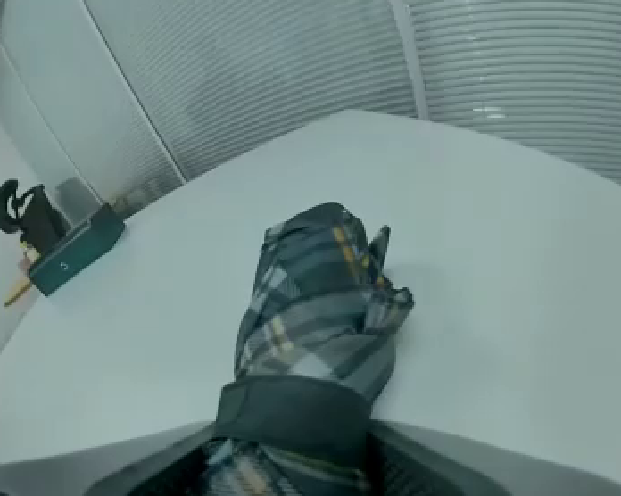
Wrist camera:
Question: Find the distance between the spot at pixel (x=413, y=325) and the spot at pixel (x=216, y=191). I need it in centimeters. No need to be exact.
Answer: Around 45 cm

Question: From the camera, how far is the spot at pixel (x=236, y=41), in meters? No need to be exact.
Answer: Around 0.71 m

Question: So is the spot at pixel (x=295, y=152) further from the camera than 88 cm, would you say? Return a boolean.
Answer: False

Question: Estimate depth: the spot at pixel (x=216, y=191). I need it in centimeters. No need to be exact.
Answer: Around 49 cm

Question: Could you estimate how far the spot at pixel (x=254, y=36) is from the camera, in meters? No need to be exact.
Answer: Around 0.69 m

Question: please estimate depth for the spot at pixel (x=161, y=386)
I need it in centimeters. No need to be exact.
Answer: Around 16 cm

